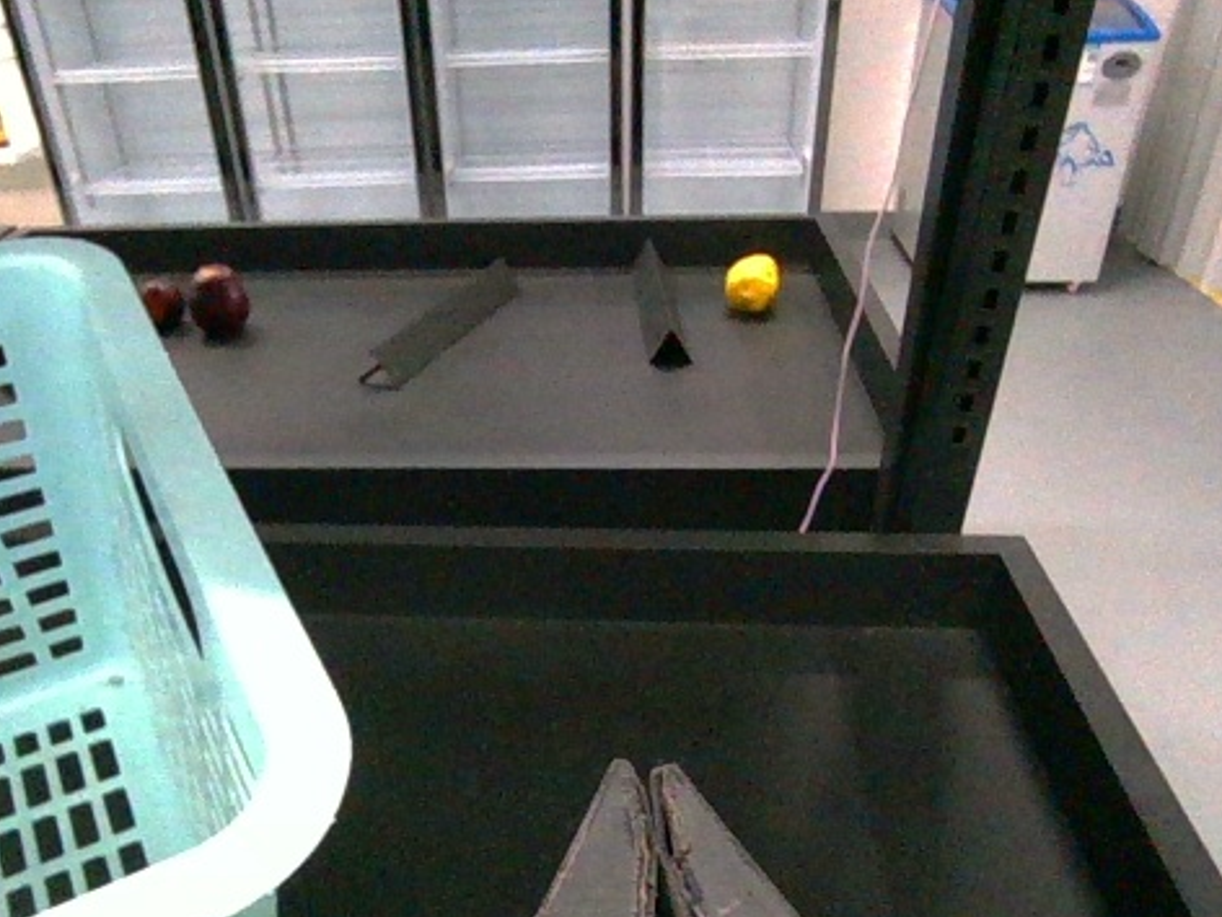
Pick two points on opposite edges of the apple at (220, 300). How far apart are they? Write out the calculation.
Real size ≈ 9.2 cm
Opposite edges: (220, 265), (220, 340)
Size in the image = 340 − 265 = 75 px
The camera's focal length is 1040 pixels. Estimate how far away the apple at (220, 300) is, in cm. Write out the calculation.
Distance from the camera = focal length × real size / size in the image = 1040 × 9.2 / 75 = 127.6 cm
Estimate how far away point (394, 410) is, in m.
1.099
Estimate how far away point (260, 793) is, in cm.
19.4
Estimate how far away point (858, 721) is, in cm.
71.1
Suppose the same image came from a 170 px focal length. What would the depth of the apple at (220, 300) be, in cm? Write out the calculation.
Distance from the camera = focal length × real size / size in the image = 170 × 9.2 / 75 = 20.9 cm
